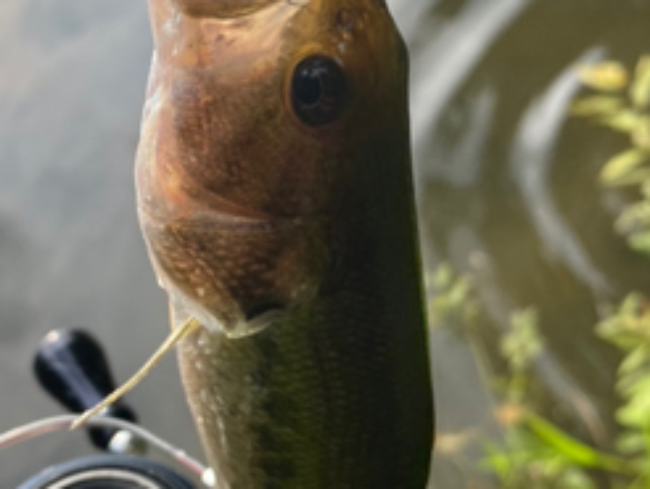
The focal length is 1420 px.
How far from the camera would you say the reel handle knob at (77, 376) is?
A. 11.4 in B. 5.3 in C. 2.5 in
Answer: A
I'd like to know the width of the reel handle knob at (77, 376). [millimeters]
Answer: 14 mm.
